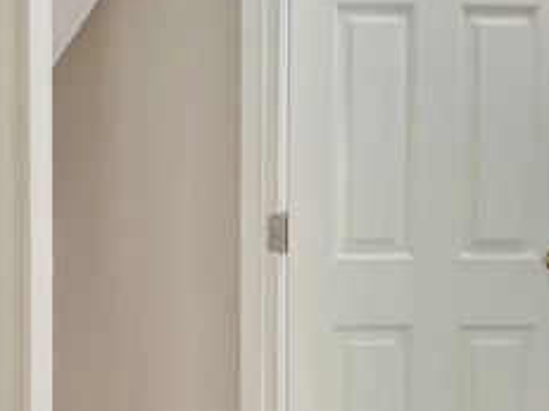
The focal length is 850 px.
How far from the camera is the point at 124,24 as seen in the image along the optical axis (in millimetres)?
2148

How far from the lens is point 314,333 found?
2069mm

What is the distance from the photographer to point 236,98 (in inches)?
89.0

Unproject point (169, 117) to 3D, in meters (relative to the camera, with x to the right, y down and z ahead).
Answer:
(-0.27, -0.22, 2.21)

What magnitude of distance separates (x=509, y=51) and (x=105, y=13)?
984 mm

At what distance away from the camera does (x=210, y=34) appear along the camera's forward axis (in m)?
2.29

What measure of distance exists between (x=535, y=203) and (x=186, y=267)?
88 cm

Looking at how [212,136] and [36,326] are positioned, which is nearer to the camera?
[36,326]

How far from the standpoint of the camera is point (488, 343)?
211 cm

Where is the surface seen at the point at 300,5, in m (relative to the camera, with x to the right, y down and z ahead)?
(0.06, -0.47, 2.12)

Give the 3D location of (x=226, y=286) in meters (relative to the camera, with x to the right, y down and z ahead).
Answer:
(-0.13, 0.21, 2.22)

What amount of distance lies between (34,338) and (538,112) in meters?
1.37

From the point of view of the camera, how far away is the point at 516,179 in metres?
2.14

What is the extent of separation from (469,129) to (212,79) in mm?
662

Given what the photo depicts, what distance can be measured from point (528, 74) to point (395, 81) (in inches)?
12.8

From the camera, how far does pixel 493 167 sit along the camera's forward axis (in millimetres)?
2139

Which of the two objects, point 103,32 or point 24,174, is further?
point 103,32

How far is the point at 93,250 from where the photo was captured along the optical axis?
2.06m

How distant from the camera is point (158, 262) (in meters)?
2.16

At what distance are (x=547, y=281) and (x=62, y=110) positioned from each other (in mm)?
1242
